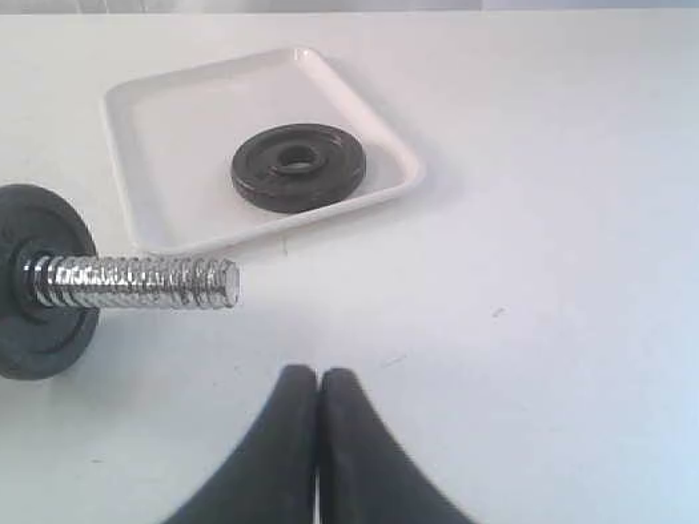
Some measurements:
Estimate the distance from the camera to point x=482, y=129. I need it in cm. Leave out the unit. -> 46.1
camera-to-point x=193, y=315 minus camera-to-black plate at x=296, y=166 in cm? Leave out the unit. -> -9.3
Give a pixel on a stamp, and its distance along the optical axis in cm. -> not in the image
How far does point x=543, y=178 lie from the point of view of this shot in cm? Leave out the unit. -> 41.0
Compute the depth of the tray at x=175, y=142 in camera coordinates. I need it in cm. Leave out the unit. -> 47.6
